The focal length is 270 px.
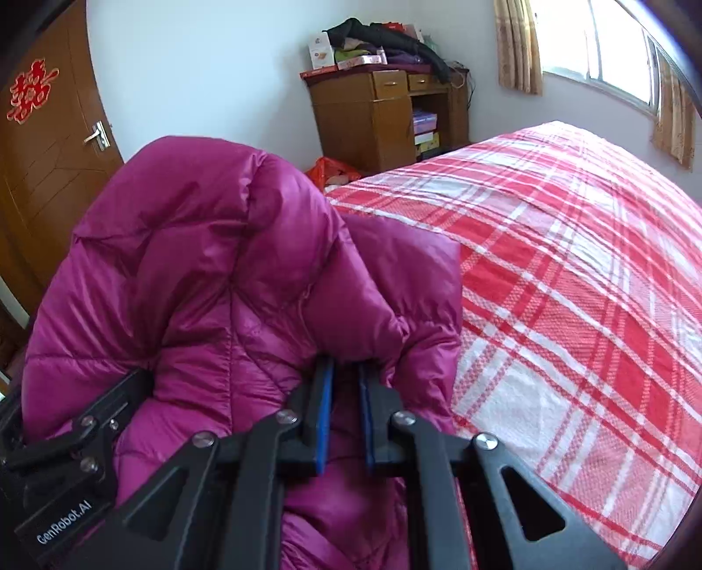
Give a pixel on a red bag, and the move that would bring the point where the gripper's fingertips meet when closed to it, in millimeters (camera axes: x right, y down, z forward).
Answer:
(329, 169), offset (-75, -823, 1356)

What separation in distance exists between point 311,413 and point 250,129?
178.8 centimetres

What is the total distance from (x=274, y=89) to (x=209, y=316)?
71.79 inches

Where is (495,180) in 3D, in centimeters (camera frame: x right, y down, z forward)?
(18.2, -14.2, 26.0)

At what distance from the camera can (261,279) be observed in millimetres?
116

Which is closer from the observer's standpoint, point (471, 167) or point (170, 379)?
point (170, 379)

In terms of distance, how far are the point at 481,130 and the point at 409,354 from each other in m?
2.410

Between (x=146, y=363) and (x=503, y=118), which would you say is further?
(x=503, y=118)

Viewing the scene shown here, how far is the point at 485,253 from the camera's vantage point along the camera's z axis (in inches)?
6.97

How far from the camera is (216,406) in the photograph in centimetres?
10.0

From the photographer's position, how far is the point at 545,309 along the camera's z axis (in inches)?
5.39

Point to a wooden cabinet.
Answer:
[377, 119]

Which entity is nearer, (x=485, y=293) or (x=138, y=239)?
(x=138, y=239)

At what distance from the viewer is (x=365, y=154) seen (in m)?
1.452

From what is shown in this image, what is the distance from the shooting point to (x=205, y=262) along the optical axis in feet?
0.364

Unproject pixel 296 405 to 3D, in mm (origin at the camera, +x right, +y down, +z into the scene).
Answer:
(-16, 37, 90)

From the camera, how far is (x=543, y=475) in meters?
0.078

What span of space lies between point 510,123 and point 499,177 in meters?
2.037

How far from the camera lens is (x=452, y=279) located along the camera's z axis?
12.5cm
